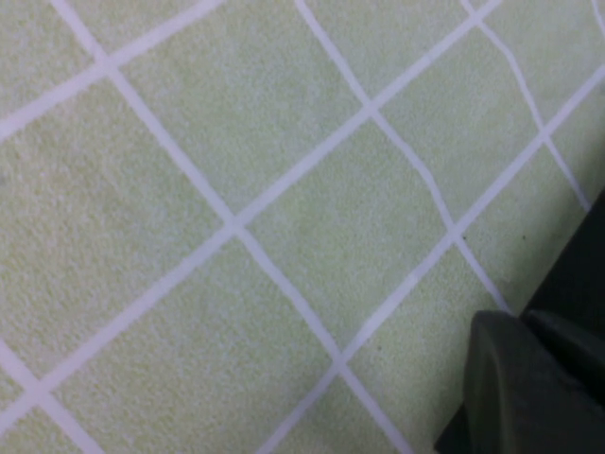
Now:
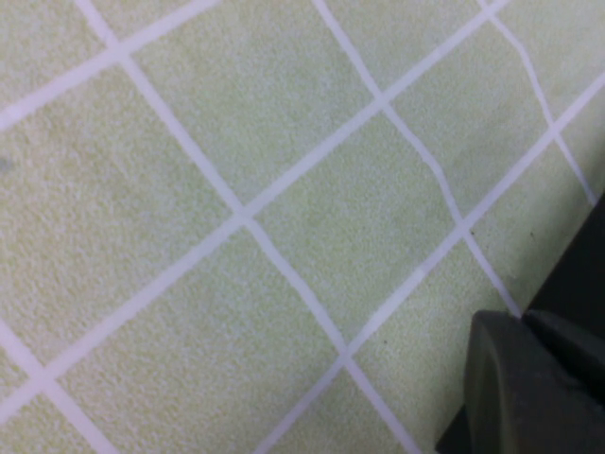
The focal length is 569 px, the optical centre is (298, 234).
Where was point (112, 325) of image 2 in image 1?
[105, 337]
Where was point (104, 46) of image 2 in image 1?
[92, 61]
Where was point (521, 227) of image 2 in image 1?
[513, 230]
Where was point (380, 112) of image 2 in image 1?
[369, 119]
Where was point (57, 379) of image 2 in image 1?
[52, 392]
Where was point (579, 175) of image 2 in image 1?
[570, 178]
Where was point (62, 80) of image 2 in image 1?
[52, 95]
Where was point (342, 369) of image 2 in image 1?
[337, 376]
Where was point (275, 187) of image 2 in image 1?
[266, 196]
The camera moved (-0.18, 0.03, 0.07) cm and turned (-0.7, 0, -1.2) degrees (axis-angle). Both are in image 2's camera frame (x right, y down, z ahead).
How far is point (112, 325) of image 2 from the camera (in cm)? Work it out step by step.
In image 1: (105, 337)
Lens distortion: small
Without the rotation = (105, 337) rotated by (0.7, 0, 1.2) degrees = (103, 326)
Parallax in x = 103 − 112 = -9 px, too small to triangulate
Estimated depth ≈ 10.4 cm
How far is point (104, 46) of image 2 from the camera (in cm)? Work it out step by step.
In image 1: (92, 61)
Lens distortion: small
Without the rotation = (92, 61) rotated by (0.7, 0, 1.2) degrees = (95, 49)
Parallax in x = 95 − 104 = -9 px, too small to triangulate
Estimated depth ≈ 10.9 cm
